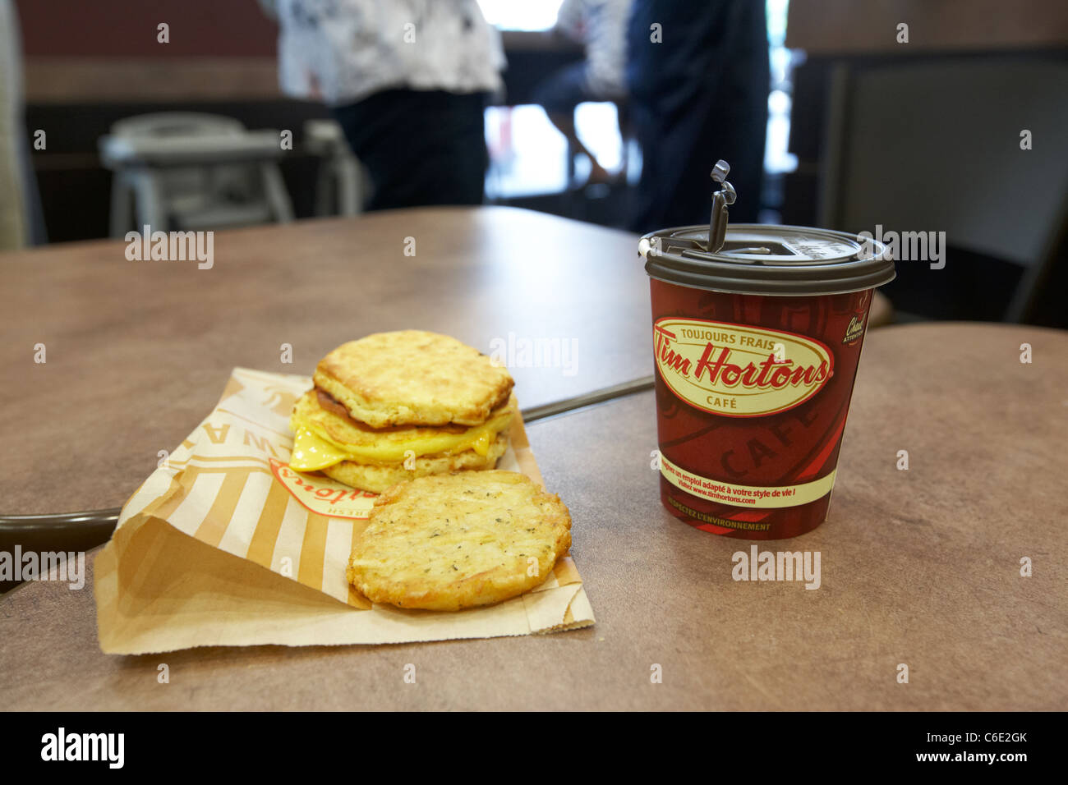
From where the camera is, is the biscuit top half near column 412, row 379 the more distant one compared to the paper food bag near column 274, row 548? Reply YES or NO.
YES
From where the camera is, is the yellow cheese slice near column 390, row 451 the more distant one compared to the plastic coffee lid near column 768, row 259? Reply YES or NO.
YES
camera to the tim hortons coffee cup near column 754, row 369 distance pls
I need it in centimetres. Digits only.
35.3
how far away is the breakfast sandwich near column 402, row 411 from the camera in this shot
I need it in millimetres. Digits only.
400
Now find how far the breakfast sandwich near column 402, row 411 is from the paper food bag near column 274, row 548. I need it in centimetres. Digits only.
7.6
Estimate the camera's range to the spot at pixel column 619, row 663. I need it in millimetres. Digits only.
314
